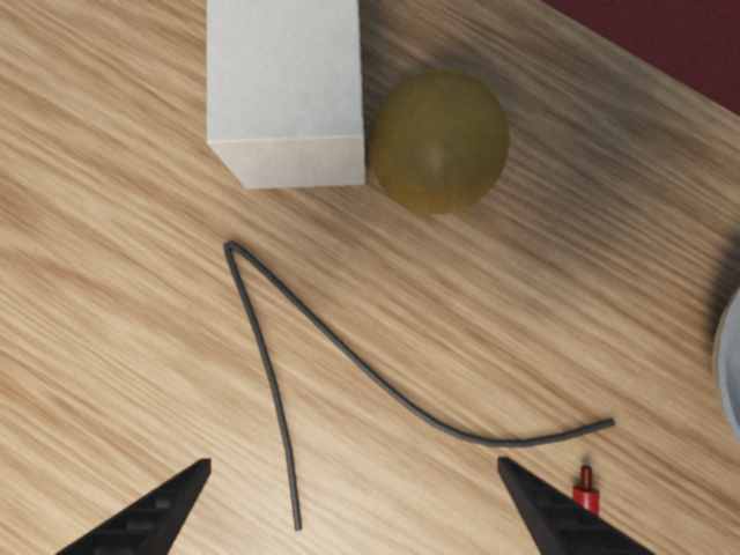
Prompt: what is distance between the box at (x=286, y=91) and pixel (x=726, y=216)
In centimeters, please. Answer in JSON.
Response: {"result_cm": 23.9}

Prompt: Guess how far the box at (x=286, y=91) is from the lens. In centimeters, please. Answer in JSON.
Response: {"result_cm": 19.6}

Prompt: please estimate depth for the ball at (x=438, y=141)
In centimeters, please. Answer in JSON.
Response: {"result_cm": 19.4}

Prompt: Compute the depth of pixel (x=527, y=261) in camera coordinates. In centimeters, please. Answer in JSON.
Response: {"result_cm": 25.4}

Prompt: Which is further off, pixel (x=476, y=56) or the plug at (x=586, y=491)? Answer in JSON.
Response: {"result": "pixel (x=476, y=56)"}

Prompt: Say whether pixel (x=726, y=216) is located less than 13 centimetres from the camera that shot this. Answer in JSON.
Response: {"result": false}

Prompt: Quick one: depth of pixel (x=326, y=526) (centimeters)? Answer in JSON.
Response: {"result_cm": 23.9}

Prompt: What depth does the camera see pixel (x=241, y=268) at (centimeters)? Answer in JSON.
Response: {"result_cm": 25.3}

